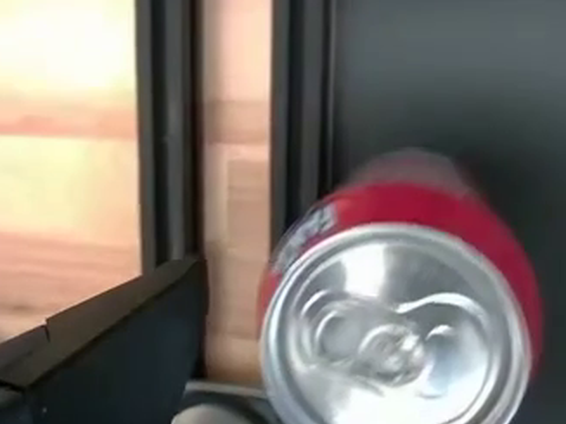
The depth of the point at (160,398) is 9.2 cm.
Measured from the camera, the farther of the point at (291,312) and the point at (367,56) is the point at (367,56).
In camera coordinates, the point at (430,2) has a depth of 21.7 cm.
